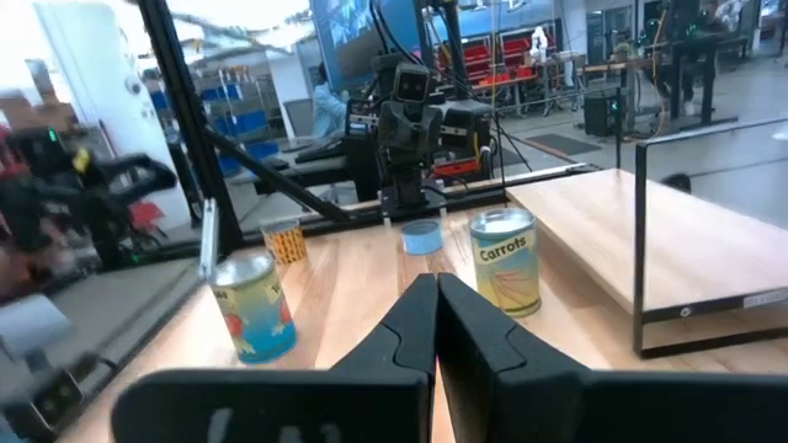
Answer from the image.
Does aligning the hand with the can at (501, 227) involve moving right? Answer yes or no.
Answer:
yes
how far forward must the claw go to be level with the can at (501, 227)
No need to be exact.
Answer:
26 cm
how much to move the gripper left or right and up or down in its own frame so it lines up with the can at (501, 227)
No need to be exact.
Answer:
right 9 cm; down 8 cm
